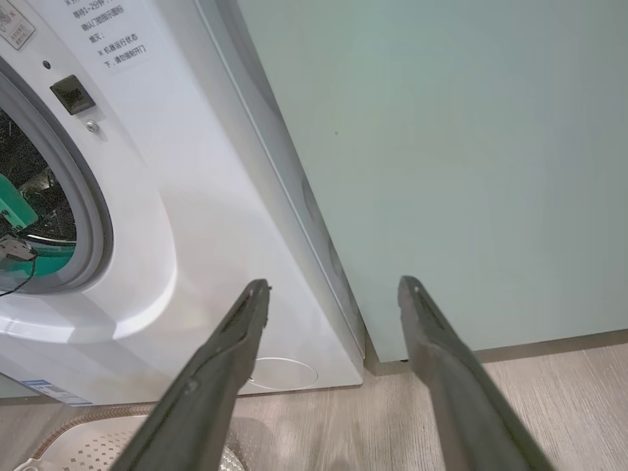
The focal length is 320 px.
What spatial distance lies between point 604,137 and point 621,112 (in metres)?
0.018

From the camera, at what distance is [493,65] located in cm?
18.1

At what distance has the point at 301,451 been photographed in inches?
18.04

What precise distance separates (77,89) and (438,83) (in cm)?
24.1

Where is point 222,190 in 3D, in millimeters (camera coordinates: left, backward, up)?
(70, -248, 34)

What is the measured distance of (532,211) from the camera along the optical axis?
9.78 inches

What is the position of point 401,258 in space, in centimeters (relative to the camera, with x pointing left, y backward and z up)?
(-8.1, -29.2, -2.2)

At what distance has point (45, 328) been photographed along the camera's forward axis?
0.440 meters

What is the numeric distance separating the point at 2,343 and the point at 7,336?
34 millimetres

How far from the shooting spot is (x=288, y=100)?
0.204 metres

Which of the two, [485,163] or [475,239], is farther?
[475,239]

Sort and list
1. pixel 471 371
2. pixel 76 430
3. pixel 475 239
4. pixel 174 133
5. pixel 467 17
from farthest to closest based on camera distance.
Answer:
pixel 76 430 > pixel 475 239 > pixel 174 133 > pixel 467 17 > pixel 471 371

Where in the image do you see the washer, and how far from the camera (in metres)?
[187,216], 0.268 metres

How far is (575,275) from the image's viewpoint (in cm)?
29.4

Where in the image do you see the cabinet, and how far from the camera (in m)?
[501, 164], 0.223 m

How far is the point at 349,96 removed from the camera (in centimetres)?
20.0

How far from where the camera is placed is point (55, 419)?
681 mm

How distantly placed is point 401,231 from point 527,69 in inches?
5.56
